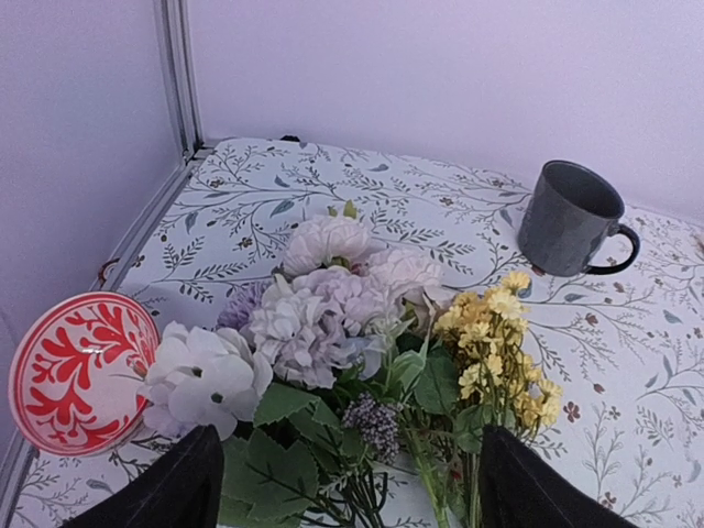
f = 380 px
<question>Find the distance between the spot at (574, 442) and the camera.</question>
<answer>22.2 cm</answer>
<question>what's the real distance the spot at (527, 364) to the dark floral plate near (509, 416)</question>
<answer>not visible</answer>
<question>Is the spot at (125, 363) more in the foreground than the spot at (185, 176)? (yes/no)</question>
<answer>yes</answer>
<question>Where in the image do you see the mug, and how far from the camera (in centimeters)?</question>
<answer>(572, 218), 28.3 cm</answer>
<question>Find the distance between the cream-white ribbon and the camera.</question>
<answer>cream-white ribbon not found</answer>
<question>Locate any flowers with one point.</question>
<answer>(364, 318)</answer>
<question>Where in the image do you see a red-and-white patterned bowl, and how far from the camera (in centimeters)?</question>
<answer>(79, 372), 21.2 cm</answer>
